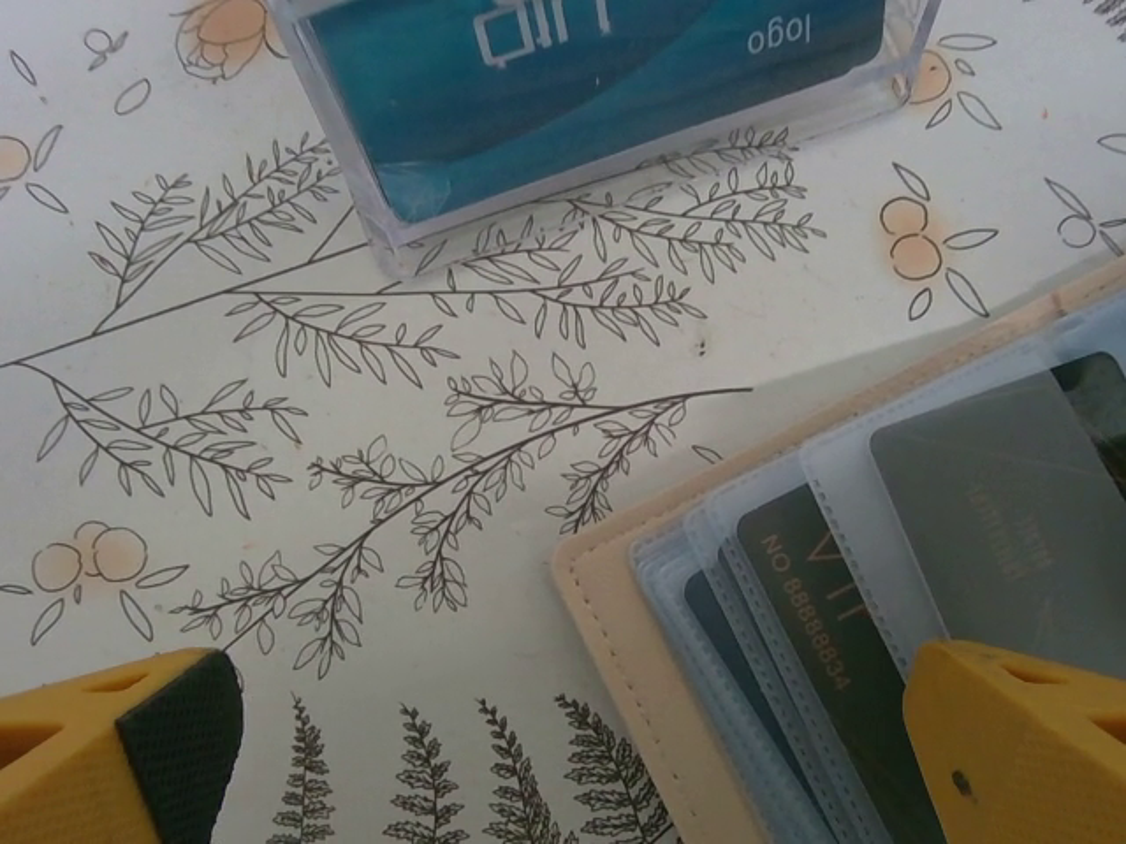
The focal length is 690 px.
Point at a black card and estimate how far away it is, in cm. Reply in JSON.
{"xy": [787, 544], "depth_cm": 10.7}
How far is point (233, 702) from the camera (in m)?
0.09
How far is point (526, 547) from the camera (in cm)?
11.8
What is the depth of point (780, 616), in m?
0.11
